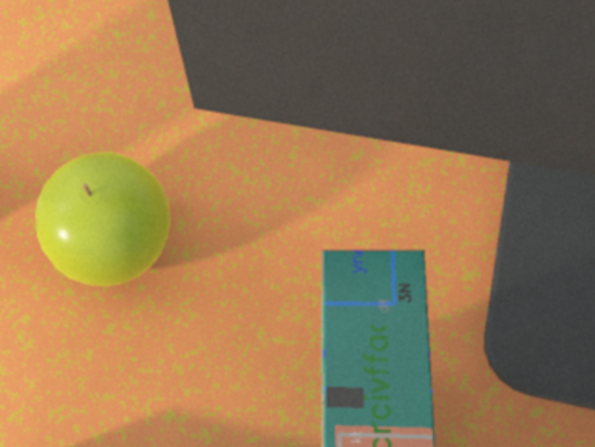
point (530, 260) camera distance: 50.9cm
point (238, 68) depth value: 41.3cm
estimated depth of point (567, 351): 49.1cm
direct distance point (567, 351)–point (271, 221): 16.4cm
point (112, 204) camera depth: 46.6cm
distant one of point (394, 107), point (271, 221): point (271, 221)
